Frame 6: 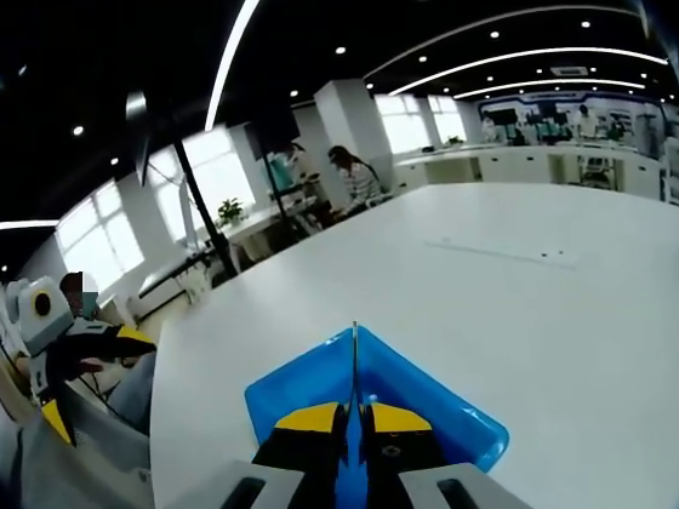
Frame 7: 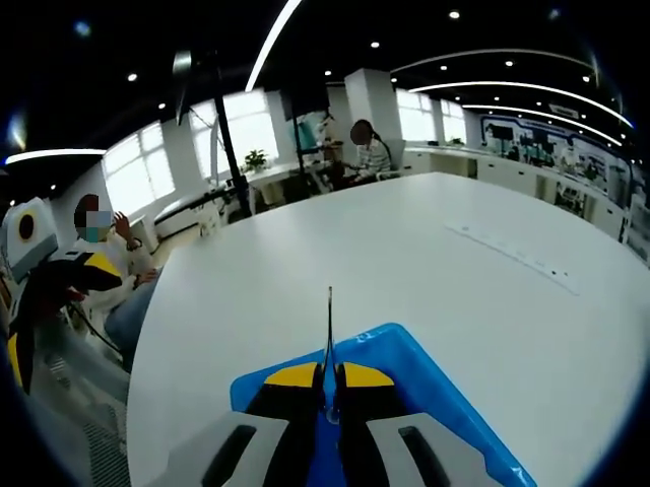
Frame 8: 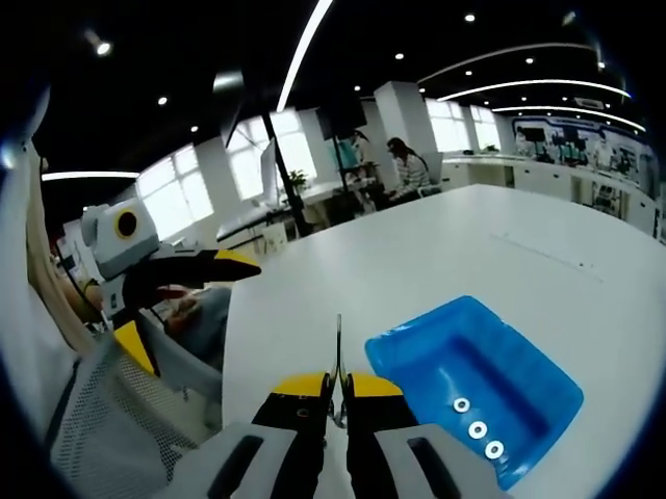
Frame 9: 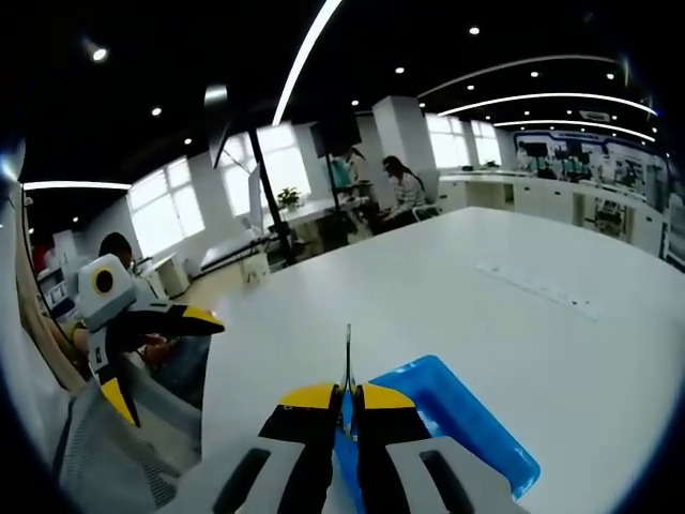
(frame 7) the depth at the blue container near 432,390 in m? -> 0.10 meters.
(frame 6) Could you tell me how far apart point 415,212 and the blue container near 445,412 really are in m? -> 0.66 meters.
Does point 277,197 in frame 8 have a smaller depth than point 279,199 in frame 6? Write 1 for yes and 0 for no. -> 1
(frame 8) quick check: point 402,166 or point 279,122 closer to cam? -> Point 402,166.
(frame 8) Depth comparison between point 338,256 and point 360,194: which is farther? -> Point 360,194.
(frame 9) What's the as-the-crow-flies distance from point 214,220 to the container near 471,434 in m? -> 4.50 meters.
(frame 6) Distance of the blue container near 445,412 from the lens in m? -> 0.13 meters.
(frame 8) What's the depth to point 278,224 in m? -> 0.62 meters.
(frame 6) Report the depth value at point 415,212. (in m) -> 0.73 meters.
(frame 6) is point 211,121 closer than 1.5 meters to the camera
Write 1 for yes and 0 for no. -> 0
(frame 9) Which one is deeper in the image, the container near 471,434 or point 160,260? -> Point 160,260.
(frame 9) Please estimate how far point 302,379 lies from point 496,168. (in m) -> 5.87 meters.
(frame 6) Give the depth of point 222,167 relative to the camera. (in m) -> 3.92 meters.
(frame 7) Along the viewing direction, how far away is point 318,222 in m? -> 0.49 meters.
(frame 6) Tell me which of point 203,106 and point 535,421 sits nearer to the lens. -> Point 535,421.
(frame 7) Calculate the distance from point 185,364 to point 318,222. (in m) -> 0.39 meters.
